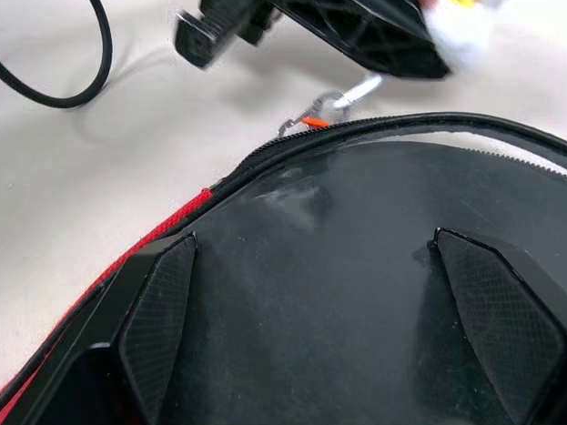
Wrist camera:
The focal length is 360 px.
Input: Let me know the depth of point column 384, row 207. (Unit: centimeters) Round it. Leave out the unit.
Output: 11
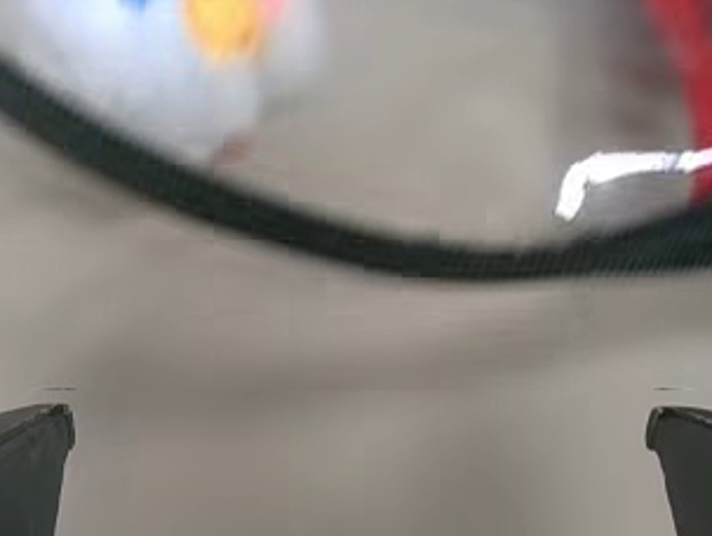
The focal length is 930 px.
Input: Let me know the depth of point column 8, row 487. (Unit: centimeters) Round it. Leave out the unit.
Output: 8
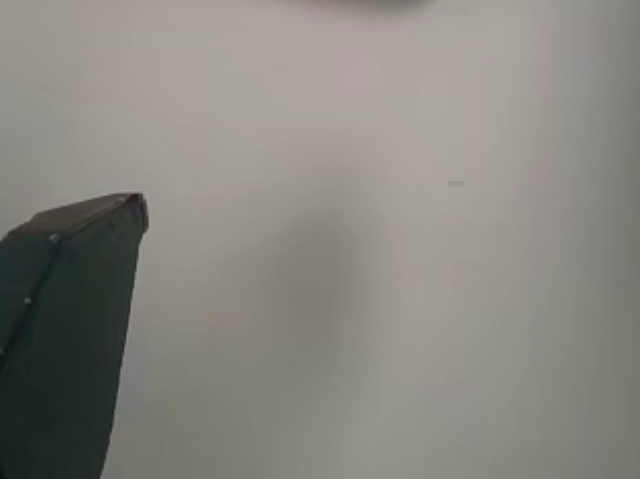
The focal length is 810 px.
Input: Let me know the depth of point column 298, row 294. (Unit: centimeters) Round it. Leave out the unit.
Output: 17
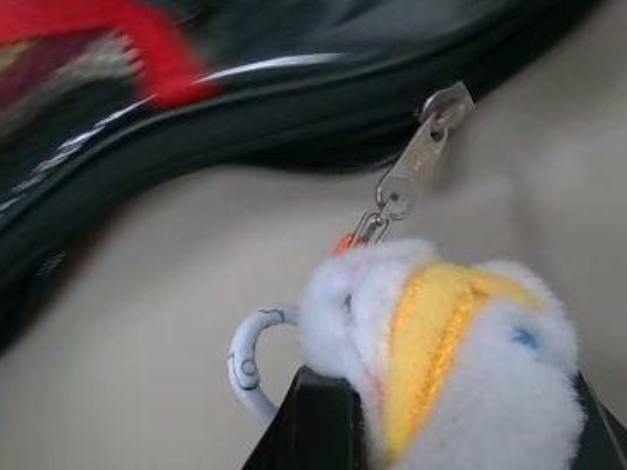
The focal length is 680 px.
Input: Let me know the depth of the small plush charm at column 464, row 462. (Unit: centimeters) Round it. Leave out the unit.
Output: 6
